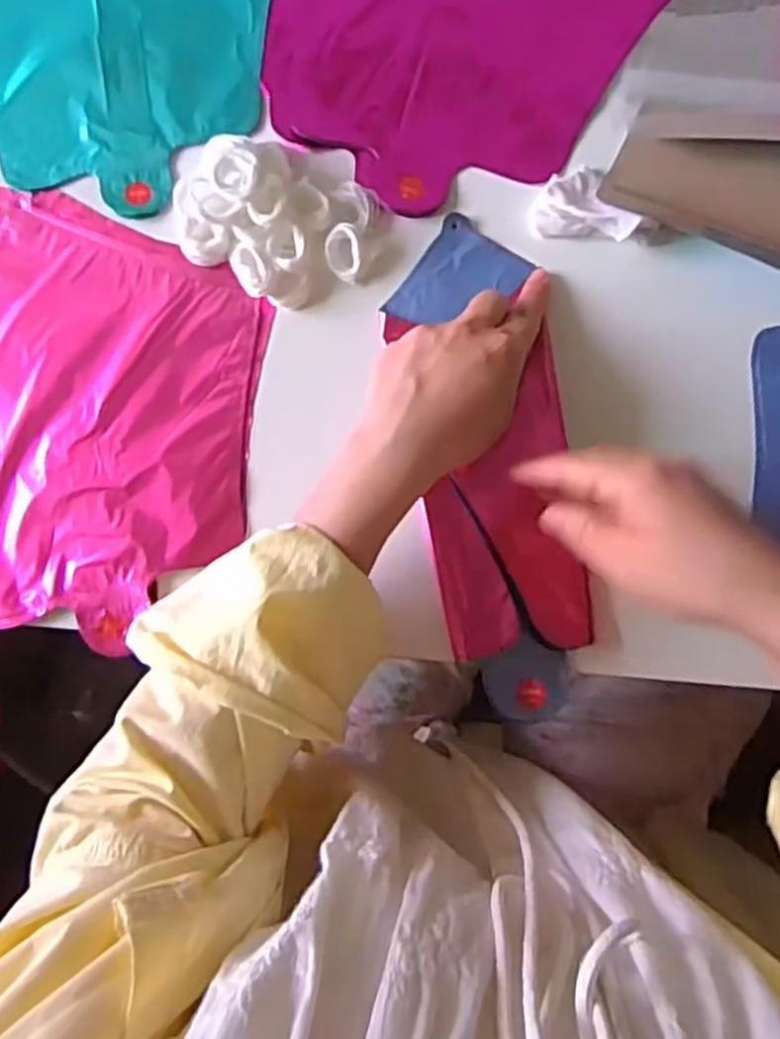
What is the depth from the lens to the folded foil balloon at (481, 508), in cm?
42.4
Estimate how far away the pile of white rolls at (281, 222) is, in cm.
43.0
